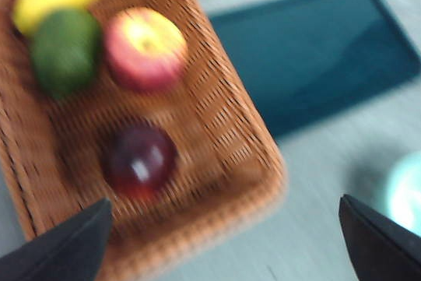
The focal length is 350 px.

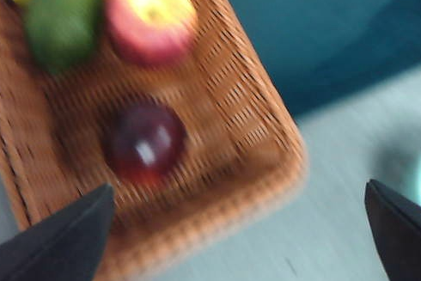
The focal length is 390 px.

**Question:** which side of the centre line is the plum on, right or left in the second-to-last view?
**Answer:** left

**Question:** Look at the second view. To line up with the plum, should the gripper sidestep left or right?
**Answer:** left

